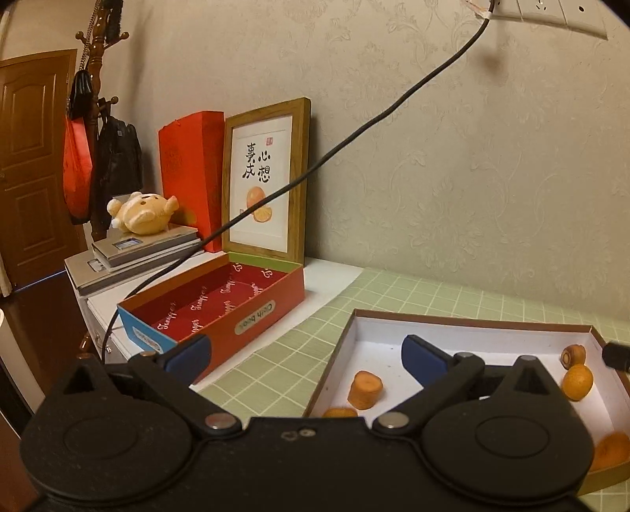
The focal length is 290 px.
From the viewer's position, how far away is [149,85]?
909mm

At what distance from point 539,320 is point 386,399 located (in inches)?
11.31

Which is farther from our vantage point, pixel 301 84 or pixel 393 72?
pixel 301 84

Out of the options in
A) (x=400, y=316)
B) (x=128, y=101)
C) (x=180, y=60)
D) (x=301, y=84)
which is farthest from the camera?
(x=128, y=101)

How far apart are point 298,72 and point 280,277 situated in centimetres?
44.6

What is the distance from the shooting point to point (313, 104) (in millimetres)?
553

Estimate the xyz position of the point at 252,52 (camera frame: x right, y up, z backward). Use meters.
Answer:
(-0.143, 0.541, -0.587)

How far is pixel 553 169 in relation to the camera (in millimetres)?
331

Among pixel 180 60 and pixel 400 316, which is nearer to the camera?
pixel 400 316

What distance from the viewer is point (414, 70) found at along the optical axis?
41.0 cm

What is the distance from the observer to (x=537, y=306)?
0.370m

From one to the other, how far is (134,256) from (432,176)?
0.665 metres

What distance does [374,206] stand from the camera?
557 mm

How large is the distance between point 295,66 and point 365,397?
639 mm

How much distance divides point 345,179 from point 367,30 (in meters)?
0.319

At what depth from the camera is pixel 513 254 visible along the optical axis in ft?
1.381

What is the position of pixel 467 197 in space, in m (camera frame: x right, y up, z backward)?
(0.272, 0.120, -0.443)

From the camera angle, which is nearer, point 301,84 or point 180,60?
point 301,84

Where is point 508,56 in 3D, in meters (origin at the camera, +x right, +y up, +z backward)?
(0.327, 0.345, -0.301)

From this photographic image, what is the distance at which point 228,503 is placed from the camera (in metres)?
0.037

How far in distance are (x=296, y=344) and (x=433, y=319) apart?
17.3 cm

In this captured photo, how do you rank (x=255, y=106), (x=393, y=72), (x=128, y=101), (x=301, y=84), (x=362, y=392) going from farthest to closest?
1. (x=128, y=101)
2. (x=255, y=106)
3. (x=301, y=84)
4. (x=393, y=72)
5. (x=362, y=392)

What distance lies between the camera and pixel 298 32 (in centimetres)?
49.9
